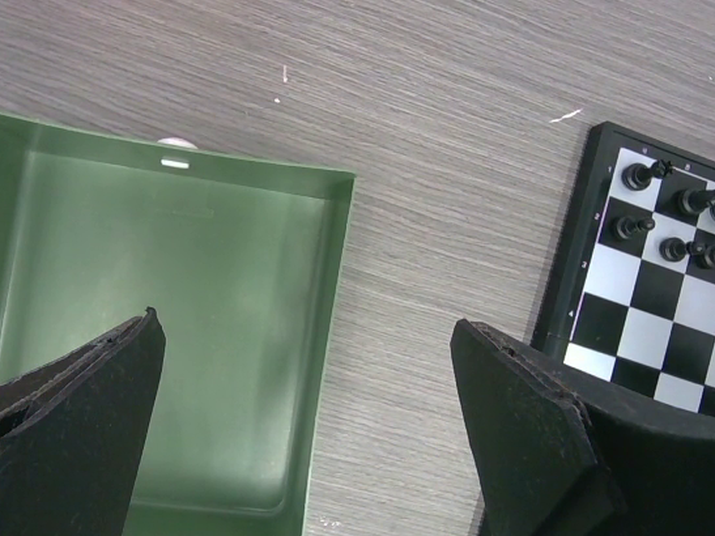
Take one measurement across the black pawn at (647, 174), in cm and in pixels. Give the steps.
True span ≈ 3.3 cm
Edges: (622, 179), (672, 171)
Span in pixels = √((672 - 622)² + (179 - 171)²) = 51 px
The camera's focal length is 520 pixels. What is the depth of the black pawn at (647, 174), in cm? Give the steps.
Depth = focal length · true span / span in pixels = 520 · 3.3 / 51 = 33.6 cm
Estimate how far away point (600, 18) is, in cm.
34.0
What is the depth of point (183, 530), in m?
0.274
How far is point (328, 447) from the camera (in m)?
0.305
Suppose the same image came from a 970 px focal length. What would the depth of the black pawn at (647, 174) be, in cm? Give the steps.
Depth = focal length · true span / span in pixels = 970 · 3.3 / 51 = 62.8 cm
